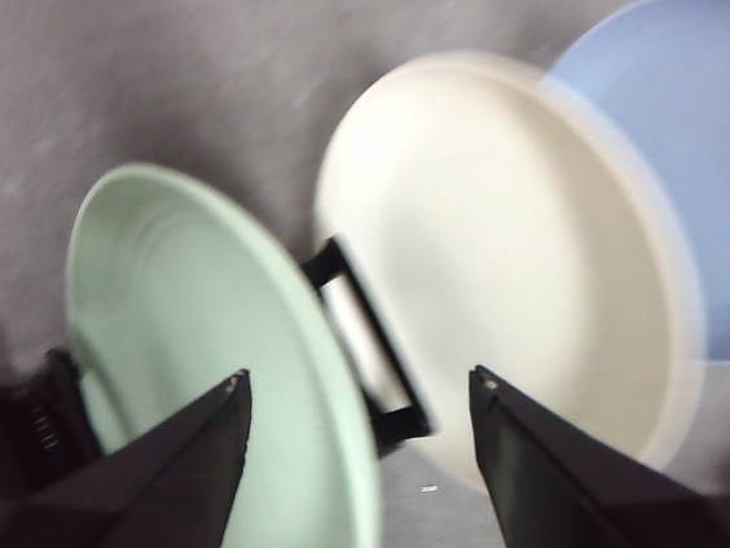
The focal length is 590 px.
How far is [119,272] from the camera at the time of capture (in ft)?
0.905

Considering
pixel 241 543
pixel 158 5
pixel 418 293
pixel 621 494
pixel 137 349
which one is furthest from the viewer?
pixel 158 5

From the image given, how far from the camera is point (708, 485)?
37.8 cm

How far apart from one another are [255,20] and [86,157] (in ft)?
0.496

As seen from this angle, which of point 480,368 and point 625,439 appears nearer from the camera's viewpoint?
point 480,368

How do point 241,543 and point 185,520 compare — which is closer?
point 185,520

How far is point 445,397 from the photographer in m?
0.309

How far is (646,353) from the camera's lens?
20.8 centimetres

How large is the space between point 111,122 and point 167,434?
0.324 meters

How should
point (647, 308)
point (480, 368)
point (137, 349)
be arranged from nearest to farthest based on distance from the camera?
point (480, 368) < point (647, 308) < point (137, 349)

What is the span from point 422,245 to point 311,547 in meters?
0.150

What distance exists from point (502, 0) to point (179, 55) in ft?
0.810

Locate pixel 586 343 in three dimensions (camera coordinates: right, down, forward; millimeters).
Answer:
(89, 28, 237)

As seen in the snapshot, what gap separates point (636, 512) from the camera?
7.1 centimetres

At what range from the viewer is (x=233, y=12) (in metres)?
0.411

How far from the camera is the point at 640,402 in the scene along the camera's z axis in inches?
8.38

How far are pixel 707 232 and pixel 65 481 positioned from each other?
0.340 meters

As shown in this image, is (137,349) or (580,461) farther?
(137,349)

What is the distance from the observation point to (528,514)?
0.336ft

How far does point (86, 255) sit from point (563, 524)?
25.2cm

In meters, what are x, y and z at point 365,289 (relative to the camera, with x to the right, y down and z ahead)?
(0.000, 0.008, 0.299)

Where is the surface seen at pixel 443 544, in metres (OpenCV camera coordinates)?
(0.045, 0.154, 0.338)

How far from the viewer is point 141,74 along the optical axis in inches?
15.09
